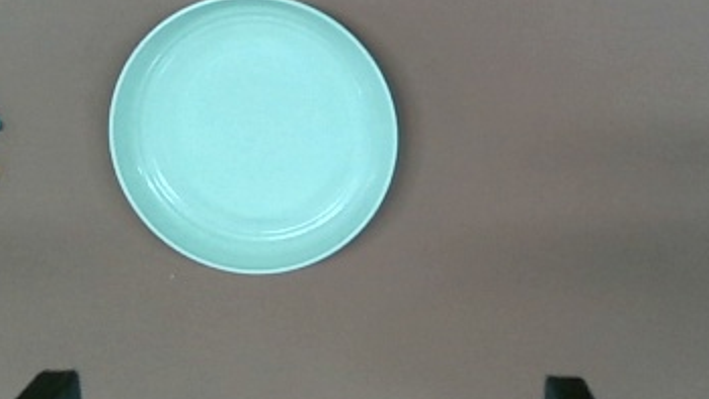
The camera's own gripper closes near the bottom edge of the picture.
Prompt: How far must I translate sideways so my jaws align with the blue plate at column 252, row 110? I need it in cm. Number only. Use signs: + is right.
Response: -7.0

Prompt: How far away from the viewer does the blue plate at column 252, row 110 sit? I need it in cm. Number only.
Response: 55.5

